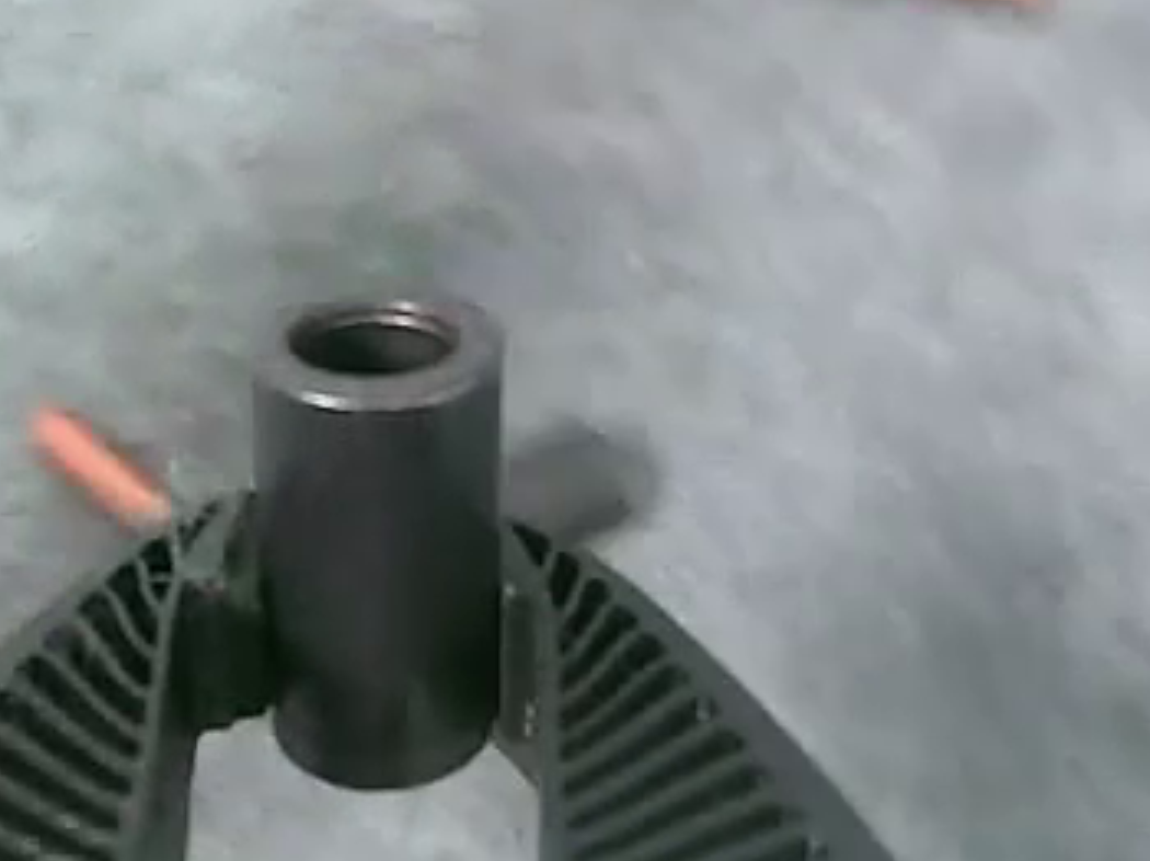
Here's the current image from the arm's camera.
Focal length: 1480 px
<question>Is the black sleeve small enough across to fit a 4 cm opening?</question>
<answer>Yes</answer>
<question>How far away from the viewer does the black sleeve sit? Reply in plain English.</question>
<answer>Somewhere near 10.1 cm.</answer>
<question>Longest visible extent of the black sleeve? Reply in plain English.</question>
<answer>My estimate is 3.6 cm.</answer>
